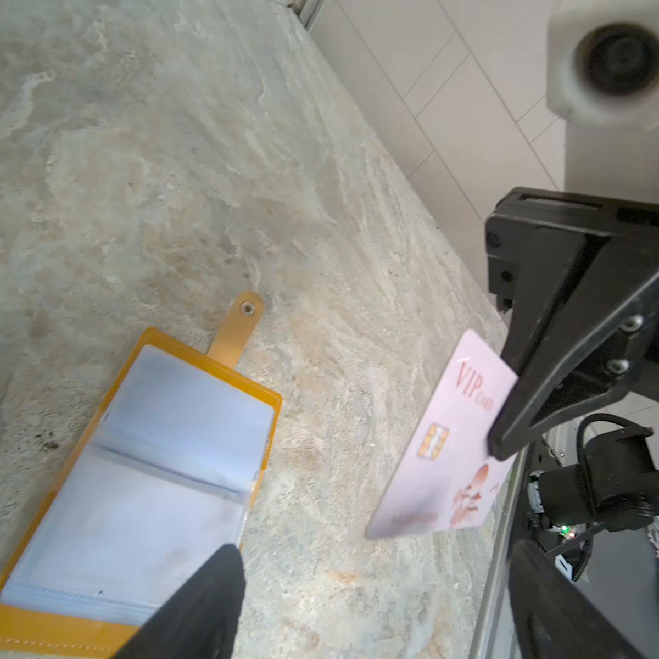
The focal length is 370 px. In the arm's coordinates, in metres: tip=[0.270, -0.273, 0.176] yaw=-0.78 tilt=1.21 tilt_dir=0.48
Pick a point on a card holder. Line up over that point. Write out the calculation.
Card holder: at (134, 473)
Spot straight below the gripper: (174, 607)
Error right in the image: about -0.041 m
Error up in the image: about 0.056 m
Image right, in the arm's axes = (cos(yaw), sin(yaw)) = (cos(-0.78), sin(-0.78)) = (0.711, -0.703)
Image up, in the arm's axes = (-sin(yaw), cos(yaw)) = (0.703, 0.711)
Move = error right * image right + error up * image up = -0.041 * (0.711, -0.703) + 0.056 * (0.703, 0.711) = (0.010, 0.069) m
Goal = tip + move = (0.270, -0.273) + (0.010, 0.069) = (0.280, -0.204) m
Distance to move = sqrt(0.010^2 + 0.069^2) = 0.070 m
Lined up already (within 0.02 m)? 0.070 >= 0.02, so no
